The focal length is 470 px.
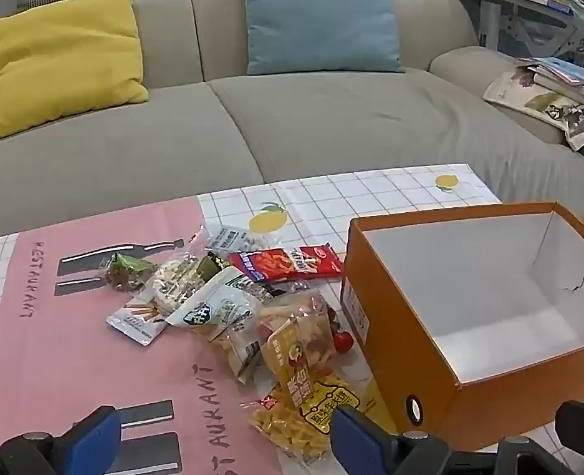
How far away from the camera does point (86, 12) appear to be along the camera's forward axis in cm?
104.5

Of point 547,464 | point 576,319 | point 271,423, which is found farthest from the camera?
point 576,319

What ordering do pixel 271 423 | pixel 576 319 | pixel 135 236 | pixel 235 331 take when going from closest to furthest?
pixel 271 423, pixel 235 331, pixel 576 319, pixel 135 236

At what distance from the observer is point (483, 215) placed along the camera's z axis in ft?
1.64

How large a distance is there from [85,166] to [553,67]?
1217 mm

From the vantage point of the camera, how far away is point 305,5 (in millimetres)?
1205

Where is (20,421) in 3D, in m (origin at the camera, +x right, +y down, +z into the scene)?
(-0.265, 0.176, 0.374)

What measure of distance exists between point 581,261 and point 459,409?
1.027 feet

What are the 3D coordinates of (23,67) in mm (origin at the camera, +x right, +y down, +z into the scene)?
(-655, -460, 983)

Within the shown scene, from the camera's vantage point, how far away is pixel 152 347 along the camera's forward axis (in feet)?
1.52

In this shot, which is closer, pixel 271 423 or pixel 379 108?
pixel 271 423

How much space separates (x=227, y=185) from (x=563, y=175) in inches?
31.49

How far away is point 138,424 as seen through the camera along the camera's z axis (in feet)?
1.26

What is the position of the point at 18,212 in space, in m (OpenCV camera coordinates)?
(-0.460, -0.055, 0.693)

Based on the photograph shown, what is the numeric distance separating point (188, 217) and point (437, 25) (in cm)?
125.4

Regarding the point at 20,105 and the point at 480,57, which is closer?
the point at 20,105

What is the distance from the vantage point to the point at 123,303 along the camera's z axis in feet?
1.70

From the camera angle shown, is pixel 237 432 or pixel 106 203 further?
pixel 106 203

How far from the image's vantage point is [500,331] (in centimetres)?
49.5

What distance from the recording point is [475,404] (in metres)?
0.31

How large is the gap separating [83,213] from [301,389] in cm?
50.1

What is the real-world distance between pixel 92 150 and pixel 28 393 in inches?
22.56

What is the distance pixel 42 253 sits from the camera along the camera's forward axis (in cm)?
59.7
